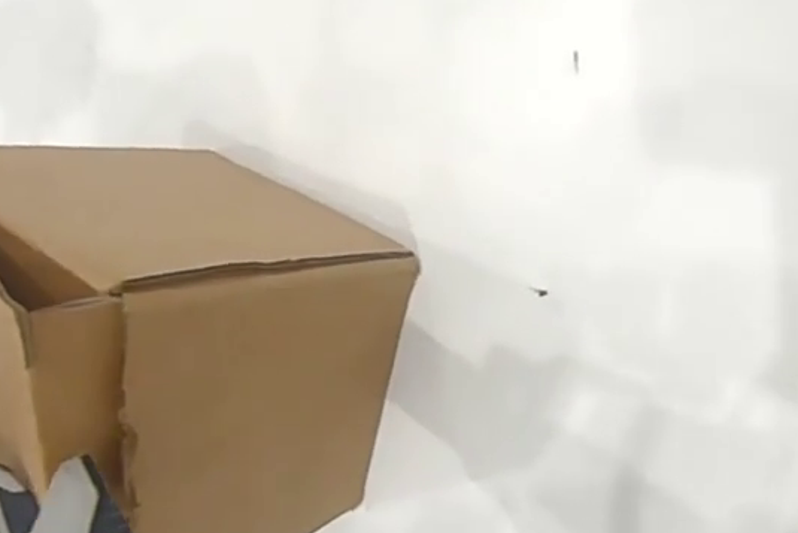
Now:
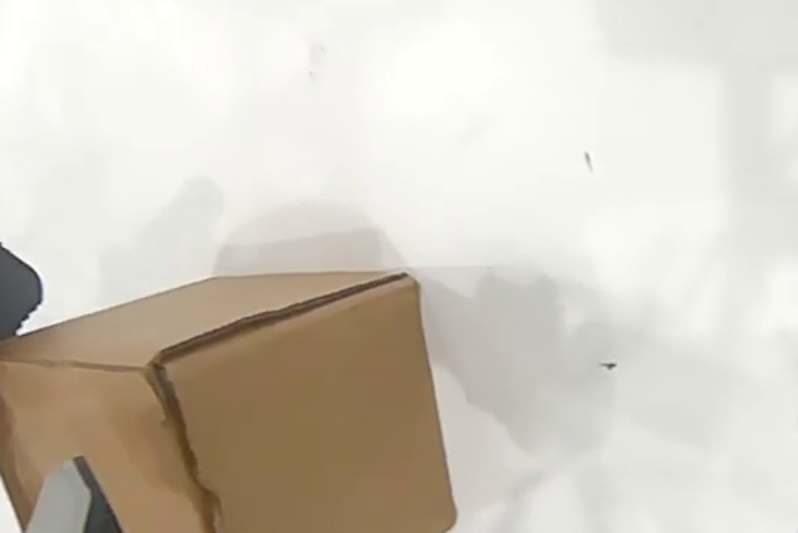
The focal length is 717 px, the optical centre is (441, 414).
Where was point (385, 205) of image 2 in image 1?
[351, 81]
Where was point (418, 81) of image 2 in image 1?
out of view
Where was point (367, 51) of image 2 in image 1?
out of view
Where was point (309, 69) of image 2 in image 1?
out of view
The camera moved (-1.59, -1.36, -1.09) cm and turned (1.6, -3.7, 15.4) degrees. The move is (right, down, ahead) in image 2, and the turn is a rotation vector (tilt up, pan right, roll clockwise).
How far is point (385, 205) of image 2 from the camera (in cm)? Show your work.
Match in image 1: (351, 81)
Lens distortion: small
Corrected for the turn = (351, 81) rotated by (-1.6, 3.7, -15.4) degrees = (317, 137)
Parallax in x = 317 − 385 = -68 px
Pixels from centre = 317 − 441 = -124 px
Depth = (focal length × move right − pixels from centre × move ahead) / parallax = (717 × (-1.59) − (-124) × (-1.09)) / (-68) = (-1140.03 − 135.16) / (-68) = -1275.19 / (-68) = 18.8 cm
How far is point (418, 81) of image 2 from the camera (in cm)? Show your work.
Match in image 1: out of view, so can't triangulate
Estimated depth ≈ 16.6 cm
